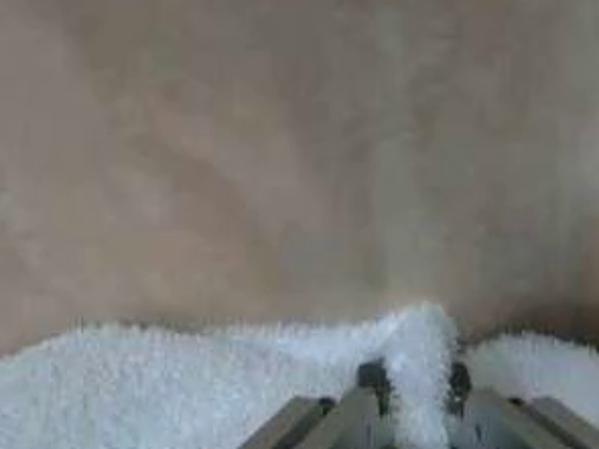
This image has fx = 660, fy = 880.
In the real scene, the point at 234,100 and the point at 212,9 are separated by 2.1 centimetres, point to point.
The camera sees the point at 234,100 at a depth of 17.1 centimetres.
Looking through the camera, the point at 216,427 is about 20.2 centimetres away.
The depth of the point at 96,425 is 20.3 centimetres.
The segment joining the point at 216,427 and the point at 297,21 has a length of 9.6 centimetres.
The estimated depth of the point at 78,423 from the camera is 20.4 centimetres.
